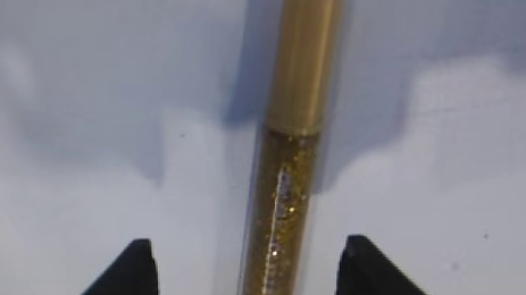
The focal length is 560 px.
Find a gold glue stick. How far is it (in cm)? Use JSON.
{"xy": [311, 3], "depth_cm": 11.7}
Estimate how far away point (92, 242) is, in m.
0.16
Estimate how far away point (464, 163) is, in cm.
14.0
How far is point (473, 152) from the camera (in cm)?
13.8
